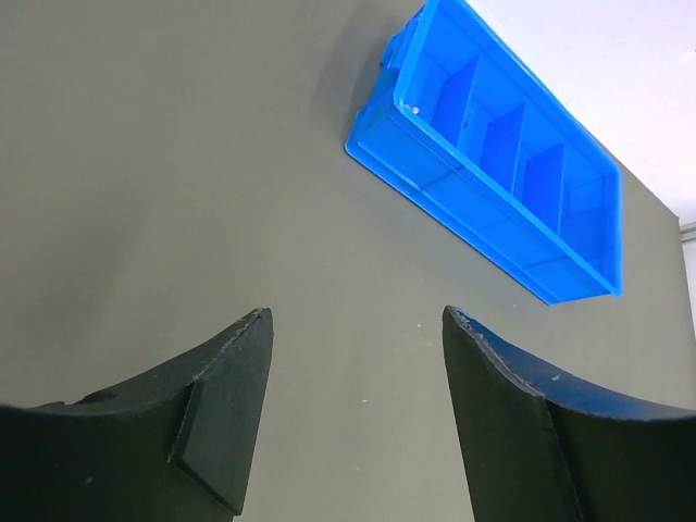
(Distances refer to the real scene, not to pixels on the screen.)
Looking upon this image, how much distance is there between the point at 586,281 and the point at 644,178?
0.531m

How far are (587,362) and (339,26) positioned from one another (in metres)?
0.503

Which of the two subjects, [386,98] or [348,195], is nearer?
[386,98]

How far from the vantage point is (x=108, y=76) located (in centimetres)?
29.5

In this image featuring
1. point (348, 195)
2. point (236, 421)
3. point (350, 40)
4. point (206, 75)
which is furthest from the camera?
point (350, 40)

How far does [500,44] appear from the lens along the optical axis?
0.447 meters

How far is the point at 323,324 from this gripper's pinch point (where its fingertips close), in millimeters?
197

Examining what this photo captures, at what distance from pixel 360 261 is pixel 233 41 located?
0.716ft

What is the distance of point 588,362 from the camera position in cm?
54.7

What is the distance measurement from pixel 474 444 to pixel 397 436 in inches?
10.56

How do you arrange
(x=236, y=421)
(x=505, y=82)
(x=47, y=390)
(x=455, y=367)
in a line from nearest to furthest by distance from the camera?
(x=236, y=421) < (x=455, y=367) < (x=47, y=390) < (x=505, y=82)

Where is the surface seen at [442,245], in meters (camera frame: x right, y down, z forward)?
(0.092, -0.017, 0.445)

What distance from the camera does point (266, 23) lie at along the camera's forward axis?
15.21 inches

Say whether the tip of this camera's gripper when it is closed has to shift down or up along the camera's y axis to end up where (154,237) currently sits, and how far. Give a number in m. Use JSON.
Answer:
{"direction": "up", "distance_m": 0.035}

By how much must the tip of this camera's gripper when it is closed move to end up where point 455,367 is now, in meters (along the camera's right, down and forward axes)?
(0.030, 0.013, -0.021)

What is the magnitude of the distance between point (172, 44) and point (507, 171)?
341 mm

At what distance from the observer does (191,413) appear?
0.078 metres

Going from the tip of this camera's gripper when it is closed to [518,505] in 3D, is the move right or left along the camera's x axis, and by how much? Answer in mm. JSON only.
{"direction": "right", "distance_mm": 30}

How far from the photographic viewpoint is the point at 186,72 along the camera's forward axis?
329 millimetres

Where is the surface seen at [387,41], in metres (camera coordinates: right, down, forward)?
(0.038, -0.248, 0.476)

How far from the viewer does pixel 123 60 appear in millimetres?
304

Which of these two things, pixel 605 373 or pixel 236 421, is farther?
pixel 605 373

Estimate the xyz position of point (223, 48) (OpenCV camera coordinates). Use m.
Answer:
(-0.109, -0.179, 0.354)

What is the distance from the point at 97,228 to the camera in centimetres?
26.8

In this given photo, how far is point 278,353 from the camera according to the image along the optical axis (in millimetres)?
315

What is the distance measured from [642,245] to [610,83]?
0.280 m

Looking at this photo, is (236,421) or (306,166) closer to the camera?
(236,421)
